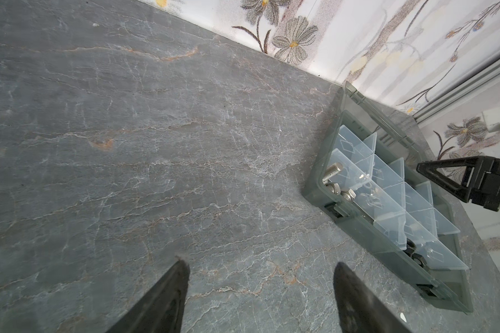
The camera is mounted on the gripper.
> Where, right or left, would the dark grey organizer box near (x=443, y=286) be in a top-bottom flipped copy of the picture?
(A) right (B) left
(A)
> To get rid of the silver screw near (x=336, y=167) with a single half-width crop, which side should I cut away, right or left?
(A) left (B) right
(B)
